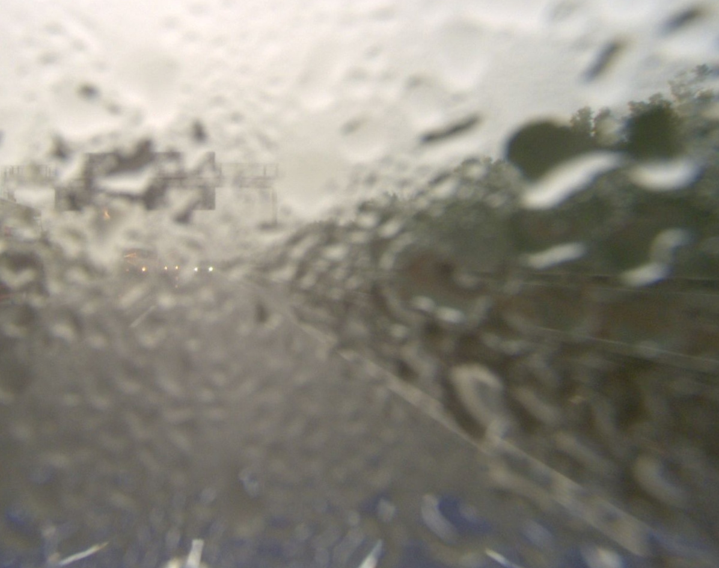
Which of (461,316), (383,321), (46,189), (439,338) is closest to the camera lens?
(439,338)

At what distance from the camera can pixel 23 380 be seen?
21.8 feet

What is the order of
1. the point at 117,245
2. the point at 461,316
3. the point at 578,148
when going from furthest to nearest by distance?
1. the point at 578,148
2. the point at 117,245
3. the point at 461,316

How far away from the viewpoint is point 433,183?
82.6m

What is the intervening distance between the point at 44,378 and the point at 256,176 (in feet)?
122

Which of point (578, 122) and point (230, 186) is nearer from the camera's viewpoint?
point (230, 186)

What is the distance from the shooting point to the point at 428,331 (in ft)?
32.0

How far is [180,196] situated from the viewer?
4193cm

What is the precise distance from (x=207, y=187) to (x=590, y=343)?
40691mm

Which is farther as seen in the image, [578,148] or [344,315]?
[578,148]

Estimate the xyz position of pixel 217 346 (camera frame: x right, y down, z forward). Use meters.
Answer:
(-2.68, 1.17, 9.88)

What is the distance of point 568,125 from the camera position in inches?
2049

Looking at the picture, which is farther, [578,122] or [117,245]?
[578,122]

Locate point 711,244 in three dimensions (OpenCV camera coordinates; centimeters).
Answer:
(1907, -241, 3898)

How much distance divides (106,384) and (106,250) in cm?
1919

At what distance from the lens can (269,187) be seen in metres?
43.4

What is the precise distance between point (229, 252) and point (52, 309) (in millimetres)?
15837

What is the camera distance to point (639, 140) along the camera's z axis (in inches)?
1944

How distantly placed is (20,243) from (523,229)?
4578 cm

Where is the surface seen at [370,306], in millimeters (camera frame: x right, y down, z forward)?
(69, 495, 12983)

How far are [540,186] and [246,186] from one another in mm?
28196

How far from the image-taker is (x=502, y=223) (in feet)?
203

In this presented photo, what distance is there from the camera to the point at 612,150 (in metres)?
46.3
